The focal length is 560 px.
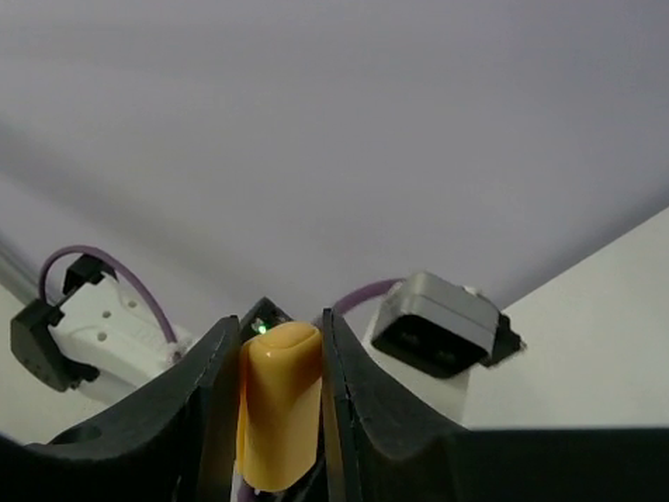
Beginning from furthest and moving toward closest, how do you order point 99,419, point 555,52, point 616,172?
1. point 616,172
2. point 555,52
3. point 99,419

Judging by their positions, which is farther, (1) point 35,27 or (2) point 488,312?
(1) point 35,27

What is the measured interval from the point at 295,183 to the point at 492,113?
257 mm

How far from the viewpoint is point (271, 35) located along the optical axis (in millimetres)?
654

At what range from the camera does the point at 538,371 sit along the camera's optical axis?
0.612 meters

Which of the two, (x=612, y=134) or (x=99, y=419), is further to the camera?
(x=612, y=134)

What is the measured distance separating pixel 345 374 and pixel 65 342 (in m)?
0.392

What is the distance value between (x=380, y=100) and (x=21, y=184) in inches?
20.18

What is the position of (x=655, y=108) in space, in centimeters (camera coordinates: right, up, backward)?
(37.0, 16.4, -65.9)

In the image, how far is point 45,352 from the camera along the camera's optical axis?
43.2cm

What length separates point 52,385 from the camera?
0.475m

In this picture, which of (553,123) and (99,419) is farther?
(553,123)

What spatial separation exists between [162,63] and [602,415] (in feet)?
2.019

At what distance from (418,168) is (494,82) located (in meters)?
0.132

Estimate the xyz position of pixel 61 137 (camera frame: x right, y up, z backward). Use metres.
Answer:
(-0.368, 0.153, -0.725)

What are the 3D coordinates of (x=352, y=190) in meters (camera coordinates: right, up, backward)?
(0.022, 0.078, -0.727)

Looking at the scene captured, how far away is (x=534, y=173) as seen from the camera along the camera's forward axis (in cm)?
70.0

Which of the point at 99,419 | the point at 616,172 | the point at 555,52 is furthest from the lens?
the point at 616,172

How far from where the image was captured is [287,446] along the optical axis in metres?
0.143

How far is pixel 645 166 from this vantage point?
686mm

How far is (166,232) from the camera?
2.532 ft

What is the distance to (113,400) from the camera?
0.492m

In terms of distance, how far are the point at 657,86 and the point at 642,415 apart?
380 mm
